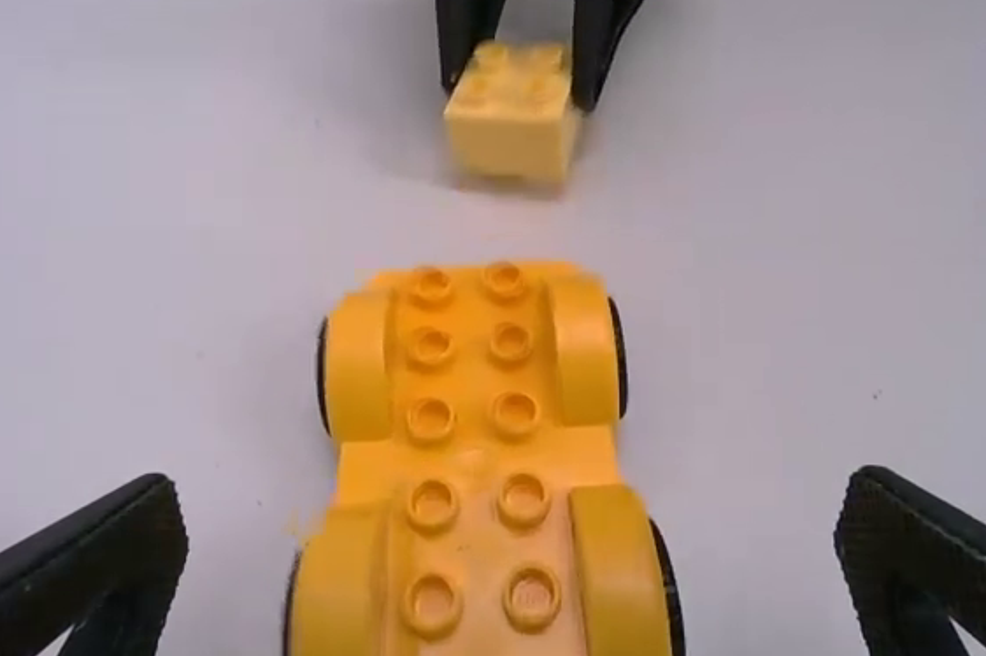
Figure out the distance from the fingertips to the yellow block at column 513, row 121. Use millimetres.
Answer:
~111 millimetres
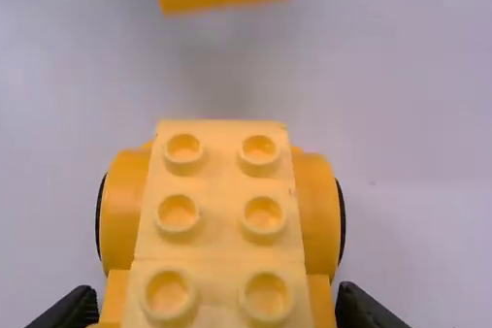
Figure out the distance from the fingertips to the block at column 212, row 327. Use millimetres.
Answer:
~31 millimetres
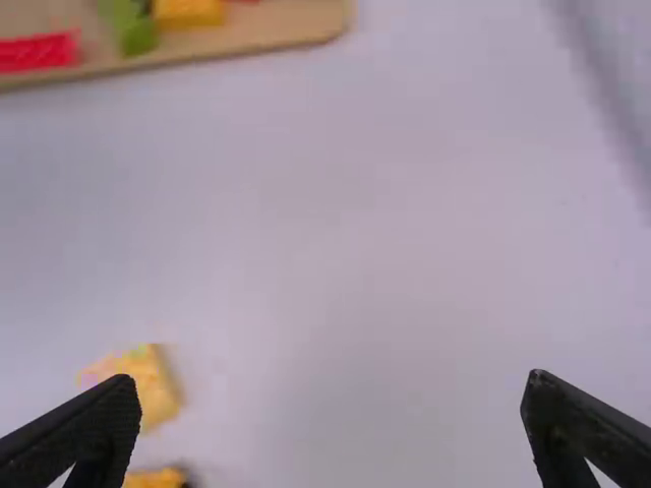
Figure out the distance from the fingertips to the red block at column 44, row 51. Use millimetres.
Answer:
~381 millimetres
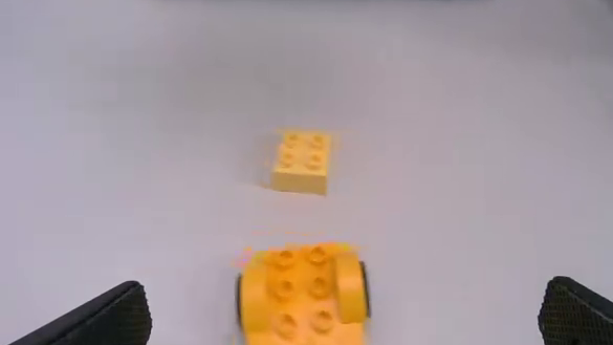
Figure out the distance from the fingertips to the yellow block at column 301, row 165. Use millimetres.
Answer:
~159 millimetres
